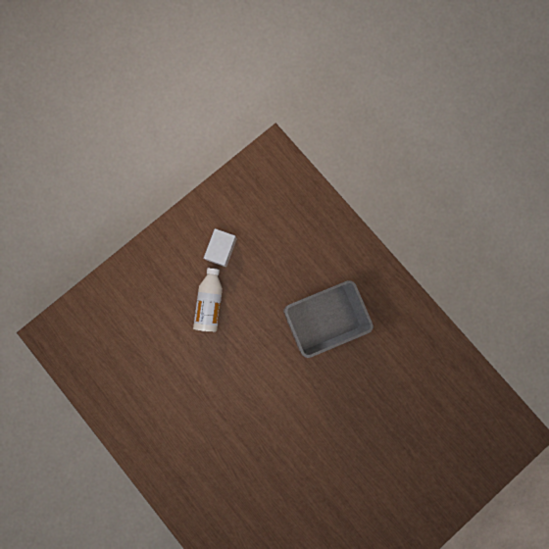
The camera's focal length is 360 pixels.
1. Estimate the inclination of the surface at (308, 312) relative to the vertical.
90°
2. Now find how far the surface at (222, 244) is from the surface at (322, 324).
12.7 in
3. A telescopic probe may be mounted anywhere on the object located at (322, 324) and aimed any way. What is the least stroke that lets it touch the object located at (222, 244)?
7.2 in
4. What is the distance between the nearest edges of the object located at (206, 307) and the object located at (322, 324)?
6.3 in
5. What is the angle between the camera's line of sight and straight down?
6°
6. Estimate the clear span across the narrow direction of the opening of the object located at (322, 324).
4.5 in
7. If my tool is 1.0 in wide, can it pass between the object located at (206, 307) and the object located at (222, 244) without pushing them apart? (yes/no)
no
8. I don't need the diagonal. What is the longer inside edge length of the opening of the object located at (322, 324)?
6.4 in
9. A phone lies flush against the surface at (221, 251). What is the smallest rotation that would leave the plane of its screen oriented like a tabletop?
0°
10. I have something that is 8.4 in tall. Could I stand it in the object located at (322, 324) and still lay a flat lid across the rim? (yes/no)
no
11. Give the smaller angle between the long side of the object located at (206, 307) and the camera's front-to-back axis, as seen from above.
5°
